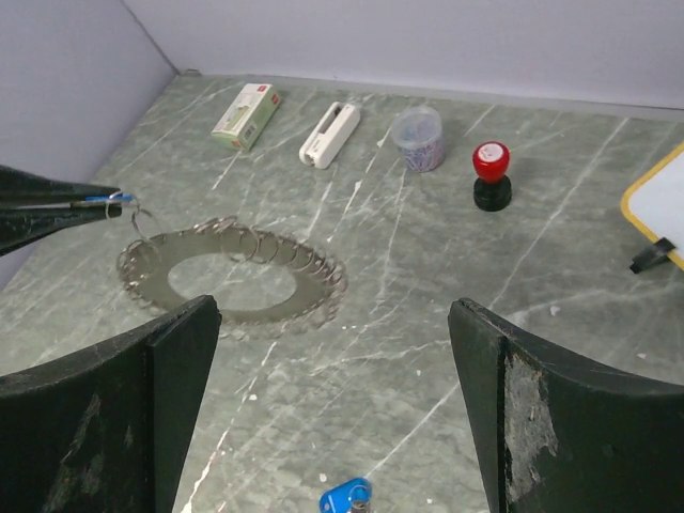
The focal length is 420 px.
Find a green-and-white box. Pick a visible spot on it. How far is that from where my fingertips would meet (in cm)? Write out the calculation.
Where the fingertips would meet: pixel (341, 301), depth ≈ 14.9 cm
Green-and-white box: pixel (250, 111), depth ≈ 63.5 cm
Ahead = object depth - fingertip depth = 63.5 - 14.9 = 48.6 cm
Right of the fingertips ≈ -14.7 cm
Down from the fingertips ≈ -23.2 cm
Straight-line distance = √(ahead² + right² + down²) = √(48.6² + (-14.7)² + (-23.2)²) = 55.8 cm
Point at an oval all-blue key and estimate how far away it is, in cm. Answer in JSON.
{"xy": [355, 491], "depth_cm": 36.7}
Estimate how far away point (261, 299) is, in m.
0.504
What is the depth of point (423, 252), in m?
0.468
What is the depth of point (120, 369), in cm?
8.6
